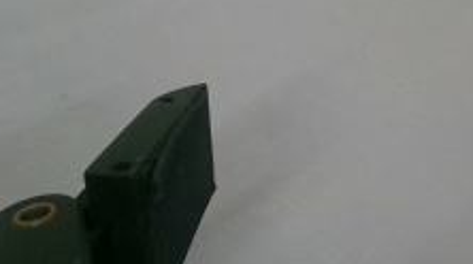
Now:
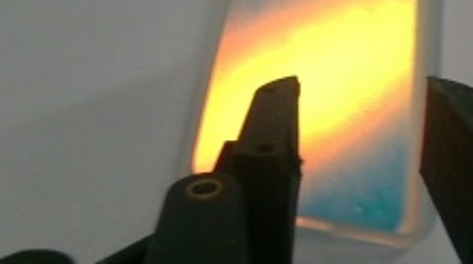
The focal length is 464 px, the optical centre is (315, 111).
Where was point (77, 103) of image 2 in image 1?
out of view
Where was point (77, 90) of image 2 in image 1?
out of view
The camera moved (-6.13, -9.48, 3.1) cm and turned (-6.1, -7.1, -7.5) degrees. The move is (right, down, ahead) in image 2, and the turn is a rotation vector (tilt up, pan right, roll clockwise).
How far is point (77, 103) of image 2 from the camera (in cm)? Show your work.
Same point in image 1: out of view, so can't triangulate
Depth ≈ 12.2 cm
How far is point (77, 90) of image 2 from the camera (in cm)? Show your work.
Same point in image 1: out of view, so can't triangulate
Depth ≈ 12.3 cm
